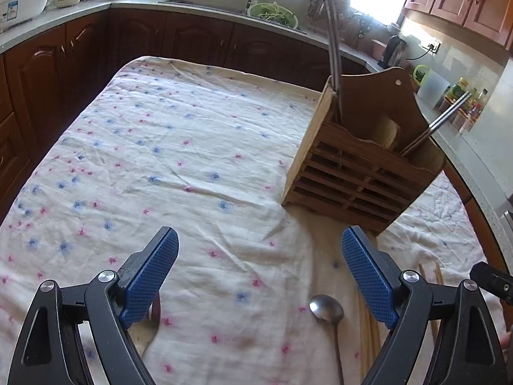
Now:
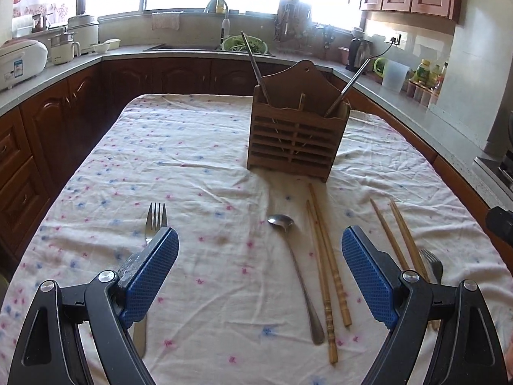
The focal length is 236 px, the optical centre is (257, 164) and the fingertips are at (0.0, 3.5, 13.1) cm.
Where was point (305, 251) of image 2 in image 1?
[350, 350]
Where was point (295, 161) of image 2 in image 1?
[352, 209]
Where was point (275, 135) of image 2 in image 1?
[338, 173]
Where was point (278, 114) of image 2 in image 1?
[354, 147]
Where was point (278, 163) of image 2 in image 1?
[327, 206]
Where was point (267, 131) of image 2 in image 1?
[329, 166]
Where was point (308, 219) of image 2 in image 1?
[358, 301]
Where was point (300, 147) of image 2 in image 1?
[366, 195]
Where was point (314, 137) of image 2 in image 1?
[390, 188]
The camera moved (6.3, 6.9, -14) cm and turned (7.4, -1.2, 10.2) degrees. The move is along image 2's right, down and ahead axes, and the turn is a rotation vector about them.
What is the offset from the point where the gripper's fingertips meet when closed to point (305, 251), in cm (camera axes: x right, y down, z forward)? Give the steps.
Same point in image 1: (350, 350)
Lens distortion: too large to triangulate
Estimated depth ≈ 27.1 cm
Right of the camera ≈ 5.8 cm
Down from the camera ≈ 10.6 cm
Offset = (right, down, depth) - fingertips = (5.8, 10.6, 27.1) - (0.0, 3.5, 13.1) = (5.8, 7.1, 14.0) cm
Would closing now pinch that exact spot? no
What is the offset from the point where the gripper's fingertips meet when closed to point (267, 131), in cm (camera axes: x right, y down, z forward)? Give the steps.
Same point in image 1: (329, 166)
Lens distortion: small
With the camera's turn undone = (329, 166) rotated by (-7.4, 1.2, -10.2) degrees = (337, 183)
Parallax in x = 337 - 267 = 70 px
Pixels from centre = 337 - 257 = 80 px
Depth = (focal length * move right - pixels from centre * move ahead) / parallax = (236 * 6.3 - 80 * (-14)) / 70 = (1486.8 - (-1120)) / 70 = 2606.8 / 70 = 37.2 cm
Right of the camera = (x - centre x) * depth / focal length = (267 - 257) * 37.2 / 236 = 1.6 cm
Down from the camera = (y - centre y) * depth / focal length = (131 - 164) * 37.2 / 236 = -5.2 cm
Offset = (right, down, depth) - fingertips = (1.6, -5.2, 37.2) - (0.0, 3.5, 13.1) = (1.6, -8.7, 24.1) cm
Would closing now pinch that exact spot? no
